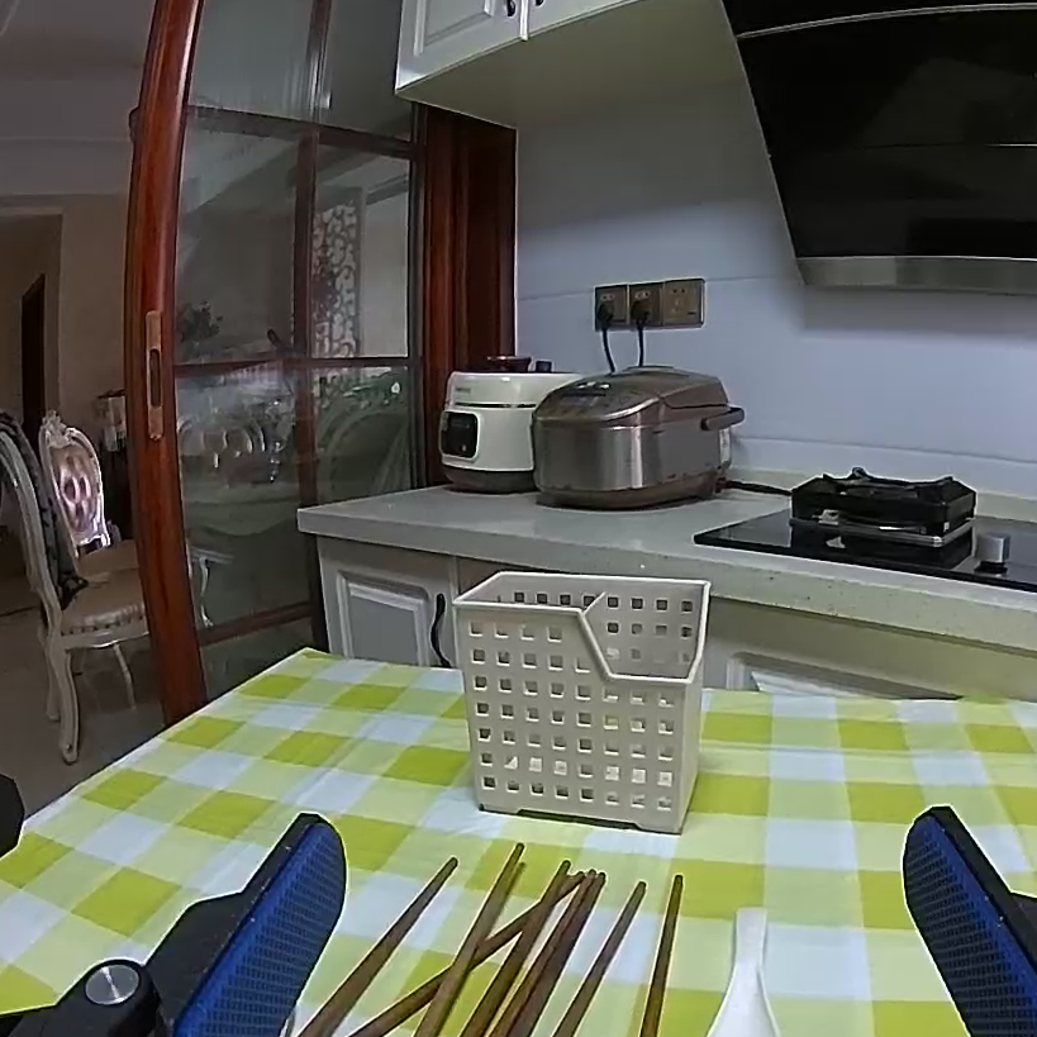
- How far does the camera sit from the cream perforated utensil basket seen at <581, 674>, in inches? Format: JSON
- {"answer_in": 18.4}
- how wide the cream perforated utensil basket seen at <581, 674> is, in inches? Format: JSON
- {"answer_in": 5.8}
